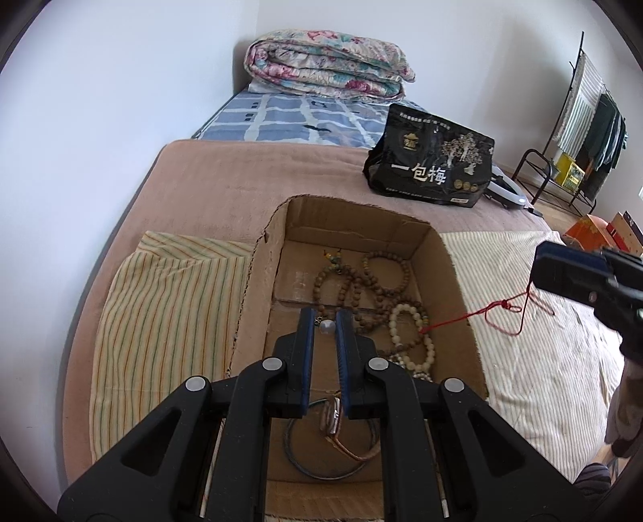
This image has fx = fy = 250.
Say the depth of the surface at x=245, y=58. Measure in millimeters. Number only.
711

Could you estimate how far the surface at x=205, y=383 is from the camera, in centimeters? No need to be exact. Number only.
6

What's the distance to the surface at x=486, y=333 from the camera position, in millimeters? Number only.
235

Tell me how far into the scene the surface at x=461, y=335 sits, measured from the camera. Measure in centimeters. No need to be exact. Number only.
18

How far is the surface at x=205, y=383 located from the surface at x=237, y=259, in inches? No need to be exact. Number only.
8

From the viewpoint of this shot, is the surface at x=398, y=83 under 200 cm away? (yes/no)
yes

